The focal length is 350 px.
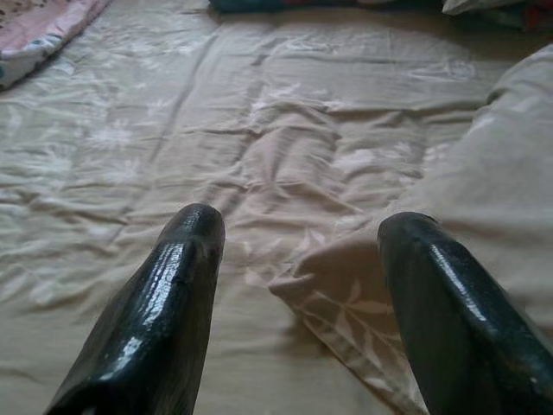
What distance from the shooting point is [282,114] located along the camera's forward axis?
0.65m

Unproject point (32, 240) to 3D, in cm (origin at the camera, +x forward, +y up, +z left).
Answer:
(46.8, -4.2, 33.9)

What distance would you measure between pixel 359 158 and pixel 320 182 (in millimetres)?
89

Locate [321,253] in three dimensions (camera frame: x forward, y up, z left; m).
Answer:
(0.365, -0.046, -0.043)

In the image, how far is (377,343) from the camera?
1.150 feet

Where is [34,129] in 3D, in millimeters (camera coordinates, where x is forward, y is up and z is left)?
(643, 152, 464)

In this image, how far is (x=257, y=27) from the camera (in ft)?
2.92

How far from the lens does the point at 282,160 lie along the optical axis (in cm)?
56.4

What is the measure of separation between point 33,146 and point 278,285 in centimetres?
53.8

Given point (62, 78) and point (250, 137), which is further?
point (62, 78)

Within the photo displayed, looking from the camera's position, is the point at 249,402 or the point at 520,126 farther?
the point at 520,126

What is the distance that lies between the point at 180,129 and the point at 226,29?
0.42 meters

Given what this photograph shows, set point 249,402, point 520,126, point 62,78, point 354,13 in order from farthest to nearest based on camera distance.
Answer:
1. point 354,13
2. point 62,78
3. point 520,126
4. point 249,402

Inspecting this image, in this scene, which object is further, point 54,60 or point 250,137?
point 54,60

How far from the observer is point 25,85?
2.448 feet

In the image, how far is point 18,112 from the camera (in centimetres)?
67.8

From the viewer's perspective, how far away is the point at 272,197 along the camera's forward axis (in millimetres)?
513

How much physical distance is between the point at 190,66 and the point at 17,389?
0.67m

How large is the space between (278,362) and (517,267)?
24.0 cm

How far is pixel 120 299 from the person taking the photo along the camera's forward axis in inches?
2.46

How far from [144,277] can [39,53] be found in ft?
3.14

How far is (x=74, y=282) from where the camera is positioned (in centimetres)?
42.4

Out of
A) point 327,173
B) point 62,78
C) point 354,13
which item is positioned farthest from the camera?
point 354,13
